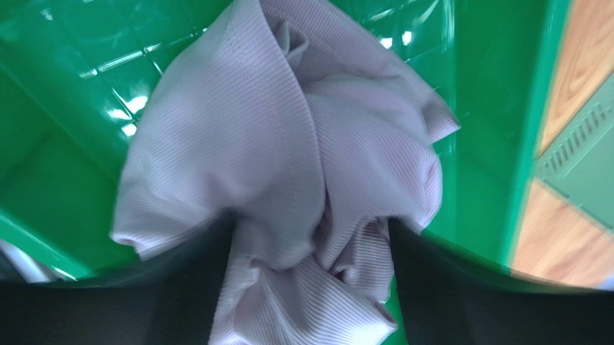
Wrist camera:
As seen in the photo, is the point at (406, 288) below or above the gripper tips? below
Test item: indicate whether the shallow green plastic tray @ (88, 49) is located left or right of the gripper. left
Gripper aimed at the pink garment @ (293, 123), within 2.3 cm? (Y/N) N
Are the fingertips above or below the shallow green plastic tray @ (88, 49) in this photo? below
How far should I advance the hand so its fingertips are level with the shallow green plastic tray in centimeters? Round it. 5
